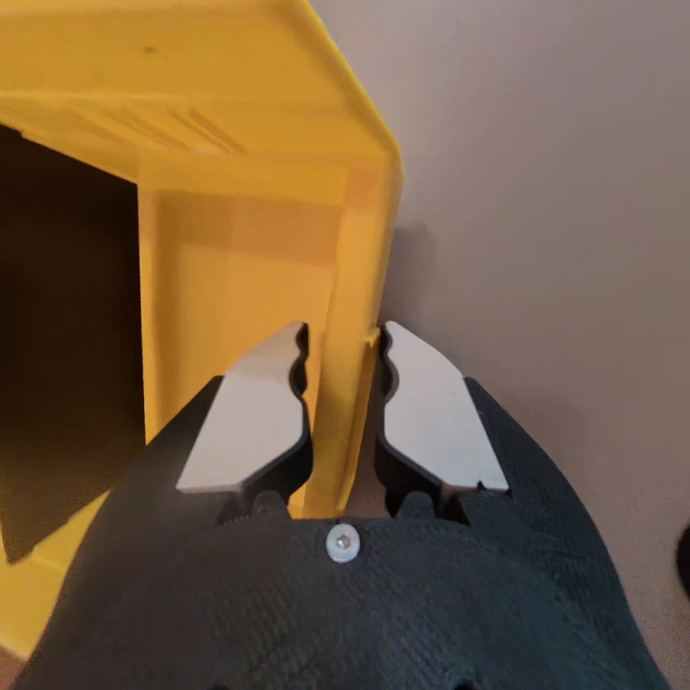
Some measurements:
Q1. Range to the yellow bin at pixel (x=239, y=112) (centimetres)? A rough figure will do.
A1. 8 cm

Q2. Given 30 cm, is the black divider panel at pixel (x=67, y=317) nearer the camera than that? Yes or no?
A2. yes

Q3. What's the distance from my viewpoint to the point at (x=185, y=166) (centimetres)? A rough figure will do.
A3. 13 cm

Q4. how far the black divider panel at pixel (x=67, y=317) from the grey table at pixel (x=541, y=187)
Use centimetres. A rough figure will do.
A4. 23 cm

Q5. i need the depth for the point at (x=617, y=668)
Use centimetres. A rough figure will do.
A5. 4 cm

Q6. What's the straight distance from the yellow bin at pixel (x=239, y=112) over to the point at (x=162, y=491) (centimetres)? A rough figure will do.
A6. 10 cm

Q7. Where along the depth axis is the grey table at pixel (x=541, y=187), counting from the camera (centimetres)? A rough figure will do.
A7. 12 cm

